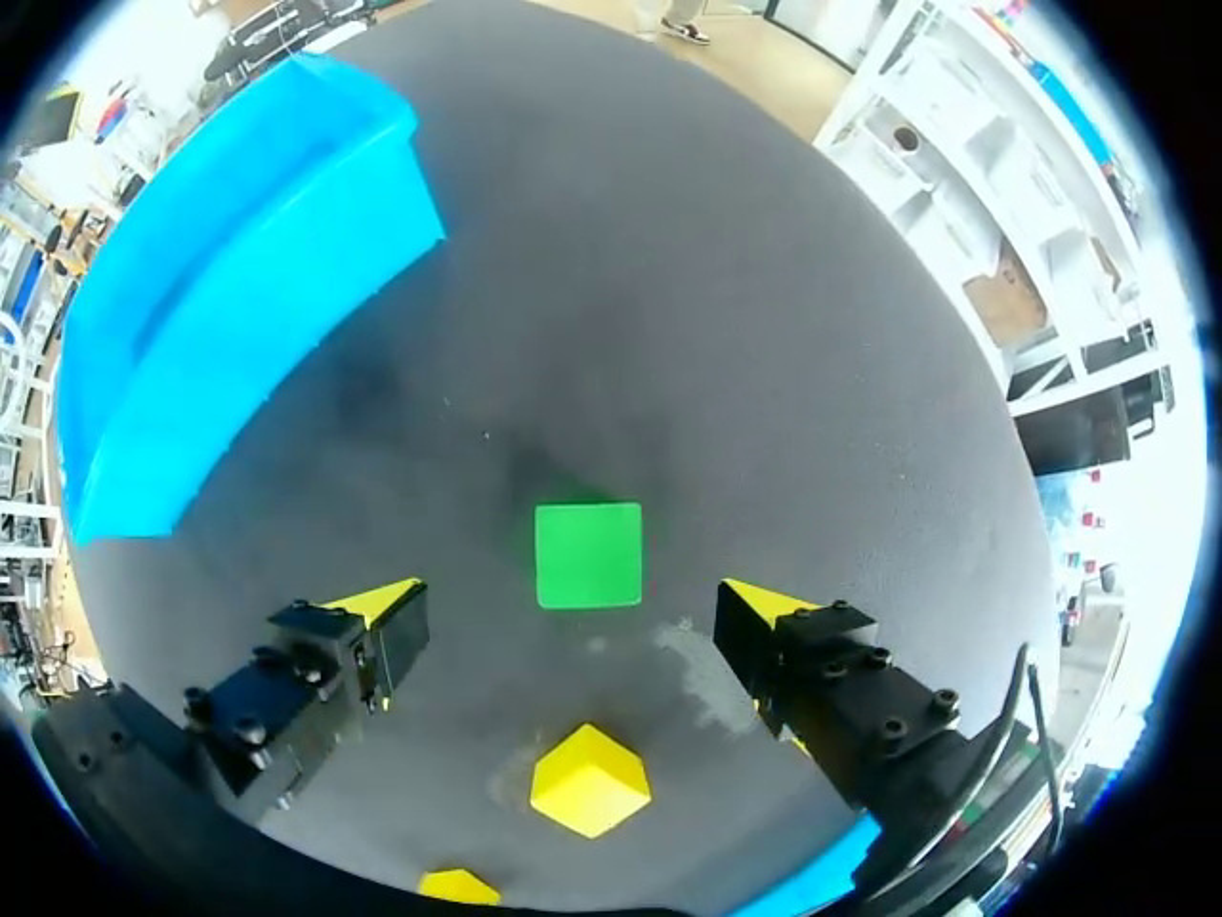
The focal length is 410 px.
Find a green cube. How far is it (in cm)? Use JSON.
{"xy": [589, 554], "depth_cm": 10.7}
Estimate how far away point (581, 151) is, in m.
0.157
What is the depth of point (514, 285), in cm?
14.6
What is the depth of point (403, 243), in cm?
13.6
